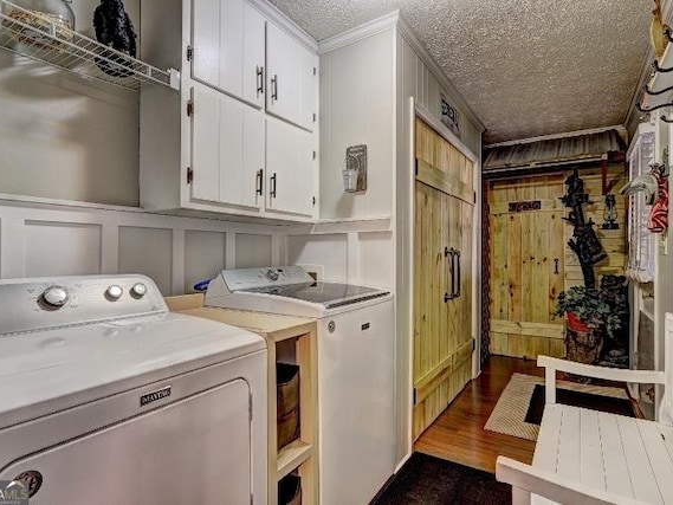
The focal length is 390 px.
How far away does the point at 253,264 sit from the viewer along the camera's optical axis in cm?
240

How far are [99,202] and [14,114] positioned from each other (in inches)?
16.7

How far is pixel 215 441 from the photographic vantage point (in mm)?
1059

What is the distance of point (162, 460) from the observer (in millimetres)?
928

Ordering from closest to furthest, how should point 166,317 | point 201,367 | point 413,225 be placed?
point 201,367 → point 166,317 → point 413,225

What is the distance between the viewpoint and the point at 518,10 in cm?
206

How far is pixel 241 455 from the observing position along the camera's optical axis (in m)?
1.15

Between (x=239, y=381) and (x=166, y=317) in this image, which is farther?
(x=166, y=317)

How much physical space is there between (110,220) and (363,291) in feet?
4.06

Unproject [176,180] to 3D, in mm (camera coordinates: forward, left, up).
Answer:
(1647, 680, 307)

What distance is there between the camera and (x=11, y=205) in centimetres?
139

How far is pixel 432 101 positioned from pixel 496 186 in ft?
7.90

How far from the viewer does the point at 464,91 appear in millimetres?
3127

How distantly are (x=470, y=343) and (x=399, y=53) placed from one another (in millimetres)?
2604

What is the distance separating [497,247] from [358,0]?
3524mm

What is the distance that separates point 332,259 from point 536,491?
1632 mm

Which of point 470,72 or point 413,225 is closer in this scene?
point 413,225

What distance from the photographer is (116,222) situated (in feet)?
5.59

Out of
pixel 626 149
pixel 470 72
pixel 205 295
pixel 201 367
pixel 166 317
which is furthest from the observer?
pixel 626 149

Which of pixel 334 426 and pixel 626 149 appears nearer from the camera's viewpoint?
pixel 334 426

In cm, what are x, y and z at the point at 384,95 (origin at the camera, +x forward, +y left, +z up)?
(218, -27, 88)

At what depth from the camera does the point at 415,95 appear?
7.95ft

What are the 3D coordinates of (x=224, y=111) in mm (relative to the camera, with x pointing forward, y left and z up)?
(1780, 516, 646)
